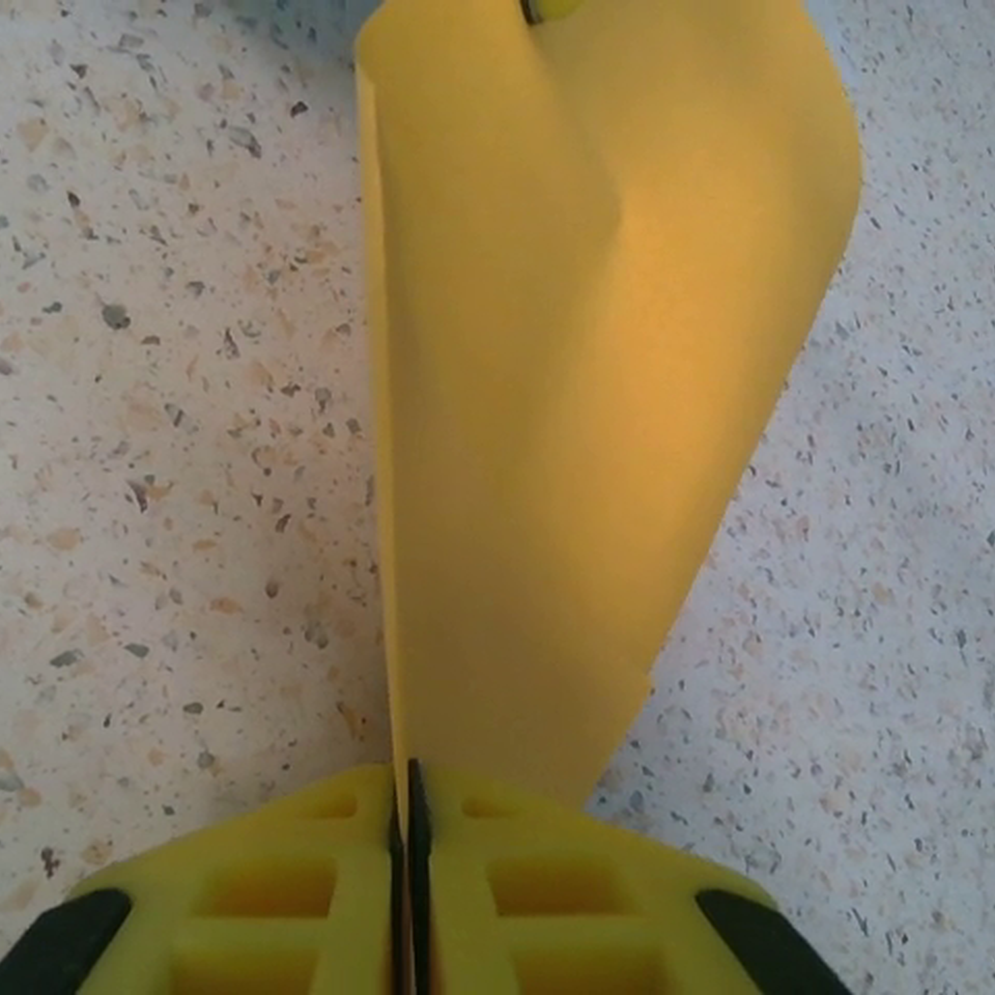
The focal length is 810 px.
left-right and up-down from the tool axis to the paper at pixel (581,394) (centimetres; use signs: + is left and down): -2.6, -3.4
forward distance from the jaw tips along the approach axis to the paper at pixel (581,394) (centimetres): 4.7
